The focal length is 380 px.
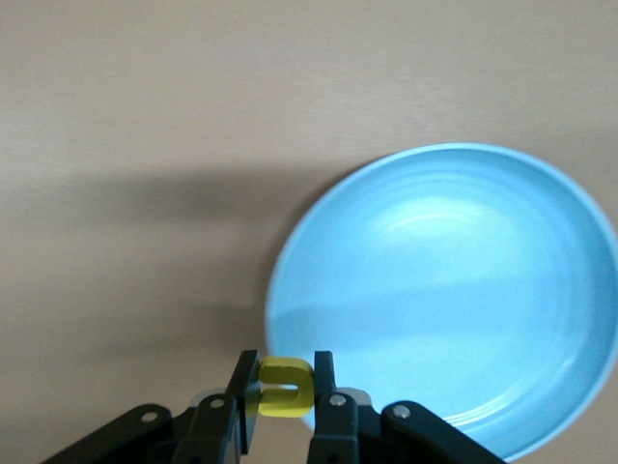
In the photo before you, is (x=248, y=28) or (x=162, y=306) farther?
(x=162, y=306)

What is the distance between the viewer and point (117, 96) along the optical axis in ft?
0.667

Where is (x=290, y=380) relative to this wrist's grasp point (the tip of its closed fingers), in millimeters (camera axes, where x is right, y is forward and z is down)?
(3, -19, -3)

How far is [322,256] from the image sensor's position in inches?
8.34

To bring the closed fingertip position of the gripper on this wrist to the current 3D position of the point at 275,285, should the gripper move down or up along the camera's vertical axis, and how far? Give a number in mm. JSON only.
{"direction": "up", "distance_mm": 32}

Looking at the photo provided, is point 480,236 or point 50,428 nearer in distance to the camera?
point 480,236

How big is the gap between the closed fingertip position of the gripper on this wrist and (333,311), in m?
0.064

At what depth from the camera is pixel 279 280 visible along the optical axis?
0.201 m

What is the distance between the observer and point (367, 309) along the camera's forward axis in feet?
0.730

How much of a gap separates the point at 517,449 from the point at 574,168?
6.66 inches

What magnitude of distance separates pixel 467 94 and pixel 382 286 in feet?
0.383

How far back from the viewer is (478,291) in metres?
0.221

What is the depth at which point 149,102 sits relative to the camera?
204mm

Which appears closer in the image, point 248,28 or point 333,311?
point 248,28

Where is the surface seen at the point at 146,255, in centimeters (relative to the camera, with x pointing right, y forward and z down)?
(-9.8, 22.2, 1.3)

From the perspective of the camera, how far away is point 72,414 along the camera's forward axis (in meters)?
0.244

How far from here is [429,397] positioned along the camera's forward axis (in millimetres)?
233

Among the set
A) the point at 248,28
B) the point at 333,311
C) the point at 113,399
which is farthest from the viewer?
the point at 113,399

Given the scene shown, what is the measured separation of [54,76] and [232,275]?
14.6cm

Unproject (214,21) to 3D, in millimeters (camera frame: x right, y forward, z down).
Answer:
(-51, 195, -112)

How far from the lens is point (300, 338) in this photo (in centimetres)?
22.0

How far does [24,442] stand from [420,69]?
0.342 metres

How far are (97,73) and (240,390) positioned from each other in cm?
18.3

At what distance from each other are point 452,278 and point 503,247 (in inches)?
1.34

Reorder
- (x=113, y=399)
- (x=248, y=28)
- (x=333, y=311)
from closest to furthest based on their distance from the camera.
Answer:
(x=248, y=28) → (x=333, y=311) → (x=113, y=399)

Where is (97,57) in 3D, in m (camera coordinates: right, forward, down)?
(-0.115, 0.199, -0.095)

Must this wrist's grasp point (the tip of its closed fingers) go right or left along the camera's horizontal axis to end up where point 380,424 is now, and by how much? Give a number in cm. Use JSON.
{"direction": "right", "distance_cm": 3.2}
